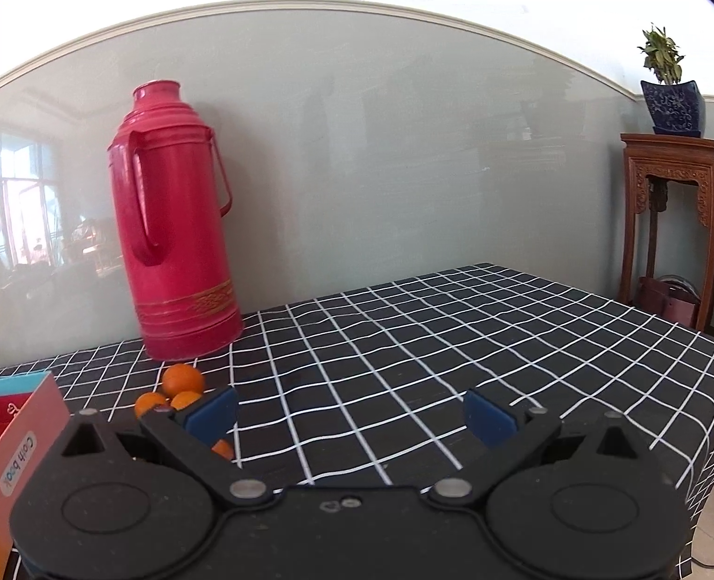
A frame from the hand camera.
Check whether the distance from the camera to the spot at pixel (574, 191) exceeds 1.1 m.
No
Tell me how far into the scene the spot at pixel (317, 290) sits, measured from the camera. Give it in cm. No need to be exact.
Approx. 59 cm
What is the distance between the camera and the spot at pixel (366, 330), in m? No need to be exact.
Approx. 0.43 m
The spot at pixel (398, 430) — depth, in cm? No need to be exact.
Approx. 24 cm
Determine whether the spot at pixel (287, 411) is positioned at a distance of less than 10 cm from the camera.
No
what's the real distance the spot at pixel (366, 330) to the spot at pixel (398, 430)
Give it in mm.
Approx. 194 mm
